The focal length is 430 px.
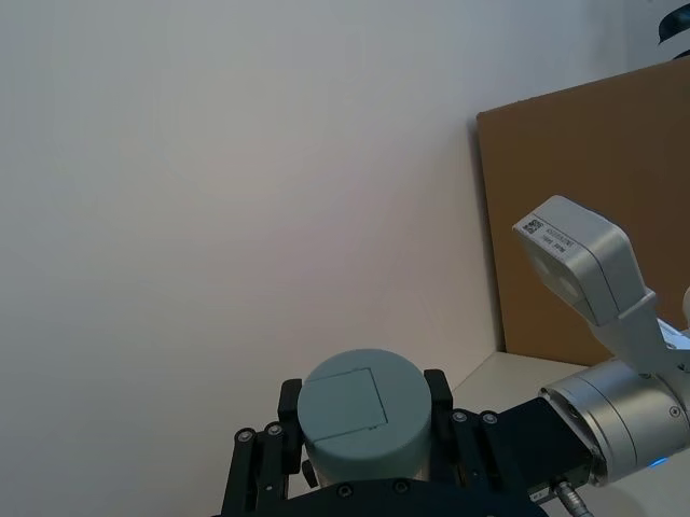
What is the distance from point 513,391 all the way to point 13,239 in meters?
0.794

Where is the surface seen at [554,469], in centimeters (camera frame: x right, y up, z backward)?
(11.0, -11.5, -22.3)

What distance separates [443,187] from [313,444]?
71.1 centimetres

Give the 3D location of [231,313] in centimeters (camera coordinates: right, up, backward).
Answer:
(-13.7, -7.3, -50.4)

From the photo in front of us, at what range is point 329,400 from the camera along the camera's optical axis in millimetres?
168

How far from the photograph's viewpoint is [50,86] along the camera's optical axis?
0.379 meters

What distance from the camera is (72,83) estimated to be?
1.281 feet

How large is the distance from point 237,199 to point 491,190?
22.31 inches

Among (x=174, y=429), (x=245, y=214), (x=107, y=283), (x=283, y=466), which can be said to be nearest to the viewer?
(x=283, y=466)

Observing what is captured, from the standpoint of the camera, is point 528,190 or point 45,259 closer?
point 45,259

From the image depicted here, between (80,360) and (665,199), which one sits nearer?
(80,360)

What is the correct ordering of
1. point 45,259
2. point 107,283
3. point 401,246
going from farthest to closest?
point 401,246, point 107,283, point 45,259

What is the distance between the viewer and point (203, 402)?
0.477 m

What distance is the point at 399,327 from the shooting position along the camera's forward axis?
721 mm

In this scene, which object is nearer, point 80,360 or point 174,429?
point 80,360

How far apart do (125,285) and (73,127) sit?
157 millimetres

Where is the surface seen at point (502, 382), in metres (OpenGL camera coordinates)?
(0.308, -0.258, -0.833)

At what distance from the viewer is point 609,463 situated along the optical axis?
0.220m

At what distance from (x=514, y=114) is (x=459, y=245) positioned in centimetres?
26.8

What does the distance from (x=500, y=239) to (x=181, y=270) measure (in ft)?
2.165

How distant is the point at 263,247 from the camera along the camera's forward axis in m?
0.536

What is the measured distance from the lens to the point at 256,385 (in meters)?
0.525

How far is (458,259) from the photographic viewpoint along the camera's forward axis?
2.797 ft
